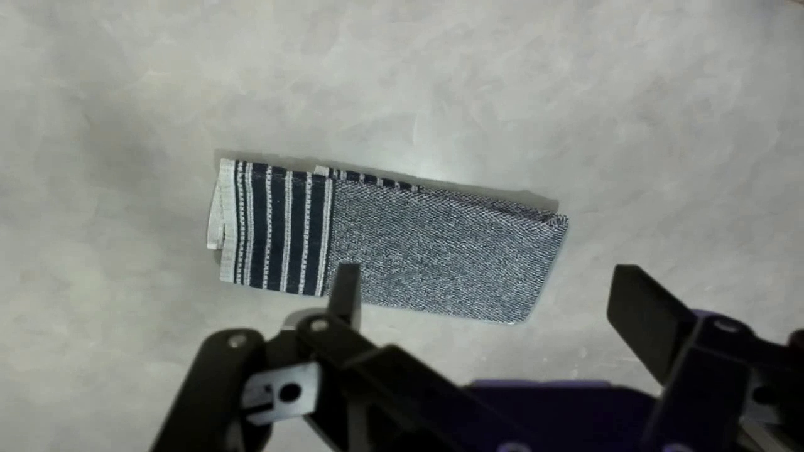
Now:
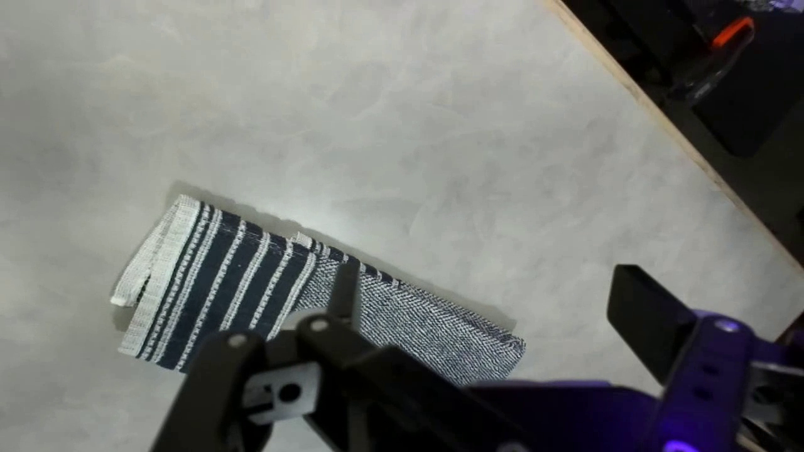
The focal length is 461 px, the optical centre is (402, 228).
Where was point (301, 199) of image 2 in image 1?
[310, 138]
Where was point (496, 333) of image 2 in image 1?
[534, 215]
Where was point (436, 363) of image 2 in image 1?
[475, 251]
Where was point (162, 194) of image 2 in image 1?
[211, 162]
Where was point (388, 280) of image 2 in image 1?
[406, 187]
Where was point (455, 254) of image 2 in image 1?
[465, 151]
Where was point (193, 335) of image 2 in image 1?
[266, 260]
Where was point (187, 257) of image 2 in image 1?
[241, 204]
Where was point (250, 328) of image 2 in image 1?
[305, 247]
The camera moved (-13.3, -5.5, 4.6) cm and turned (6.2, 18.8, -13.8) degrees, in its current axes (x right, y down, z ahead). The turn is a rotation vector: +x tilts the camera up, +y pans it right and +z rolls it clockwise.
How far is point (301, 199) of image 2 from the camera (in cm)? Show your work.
In image 1: (310, 138)
Lens distortion: small
With the camera's turn undone = (310, 138) rotated by (-6.2, -18.8, 13.8) degrees = (162, 140)
Disparity in x = 162 - 301 = -139 px
Pixels from centre = 162 - 402 = -240 px
Depth = (focal length · move right - pixels from centre · move ahead) / disparity = (461 · (-13.3) - (-240) · 4.6) / (-139) = (-6131.3 - (-1104)) / (-139) = -5027.3 / (-139) = 36.2 cm
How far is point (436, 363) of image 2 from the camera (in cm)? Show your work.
In image 1: (475, 251)
Lens distortion: small
With the camera's turn undone = (475, 251) rotated by (-6.2, -18.8, 13.8) degrees = (310, 300)
Disparity in x = 310 - 436 = -126 px
Pixels from centre = 310 - 402 = -92 px
Depth = (focal length · move right - pixels from centre · move ahead) / disparity = (461 · (-13.3) - (-92) · 4.6) / (-126) = (-6131.3 - (-423.2)) / (-126) = -5708.1 / (-126) = 45.3 cm
